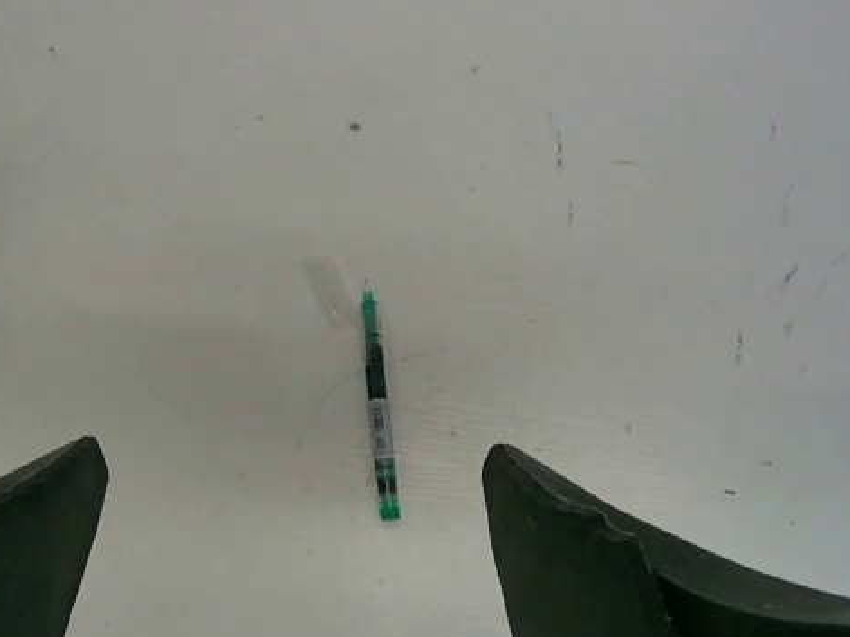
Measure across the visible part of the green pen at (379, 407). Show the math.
Real span ≈ 11.9 cm
Endpoints: (369, 287), (390, 521)
Span in pixels = √((390 − 369)² + (521 − 287)²) = 235 px
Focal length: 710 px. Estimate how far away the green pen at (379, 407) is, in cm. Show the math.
Distance from the camera = focal length × real span / span in pixels = 710 × 11.9 / 235 = 36.0 cm
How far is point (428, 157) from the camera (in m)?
0.384
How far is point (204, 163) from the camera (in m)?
0.407
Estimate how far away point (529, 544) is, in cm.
12.0
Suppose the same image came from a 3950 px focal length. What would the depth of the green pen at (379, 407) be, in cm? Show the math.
Distance from the camera = focal length × real span / span in pixels = 3950 × 11.9 / 235 = 200.0 cm
